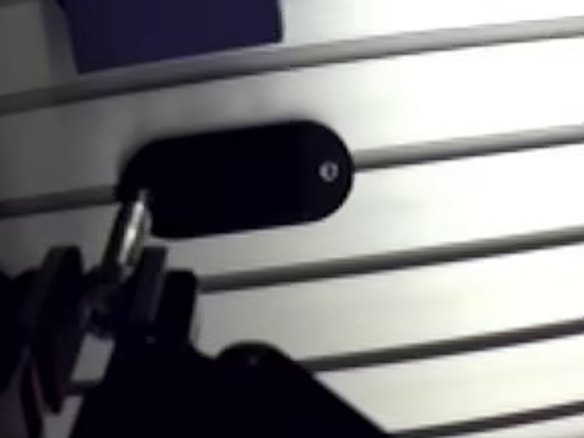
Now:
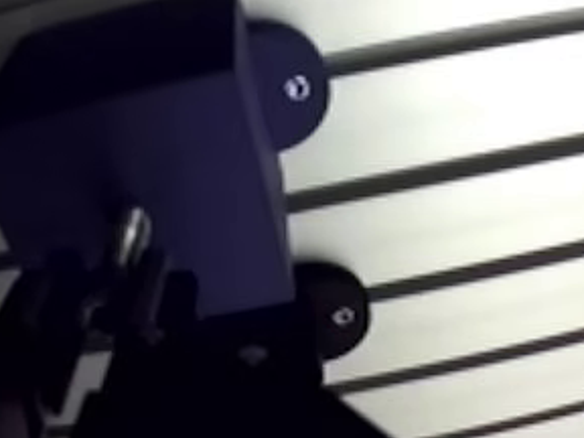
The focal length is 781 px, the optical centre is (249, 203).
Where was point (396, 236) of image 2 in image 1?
[379, 103]
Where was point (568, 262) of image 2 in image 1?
[537, 152]
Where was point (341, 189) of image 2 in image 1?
[331, 50]
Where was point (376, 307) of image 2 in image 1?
[358, 175]
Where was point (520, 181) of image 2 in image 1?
[487, 61]
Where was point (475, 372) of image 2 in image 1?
[454, 268]
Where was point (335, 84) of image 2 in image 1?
out of view
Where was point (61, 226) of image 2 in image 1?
out of view
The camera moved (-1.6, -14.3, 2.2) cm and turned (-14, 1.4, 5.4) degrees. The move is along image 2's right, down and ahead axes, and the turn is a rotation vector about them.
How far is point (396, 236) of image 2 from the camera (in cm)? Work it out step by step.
In image 1: (379, 103)
Lens distortion: small
Corrected for the turn = (379, 103) rotated by (14, -1.4, -5.4) degrees = (347, -112)
Shift in y = -112 - 236 = -348 px
Pixels from centre = -112 - 203 = -315 px
Depth = (focal length * move down - pixels from centre * move ahead) / shift = (781 * (-14.3) - (-315) * 2.2) / (-348) = (-11168.3 - (-693)) / (-348) = -10475.3 / (-348) = 30.1 cm
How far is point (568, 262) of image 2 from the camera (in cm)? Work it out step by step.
In image 1: (537, 152)
Lens distortion: too large to triangulate
Depth by eye: about 30.6 cm
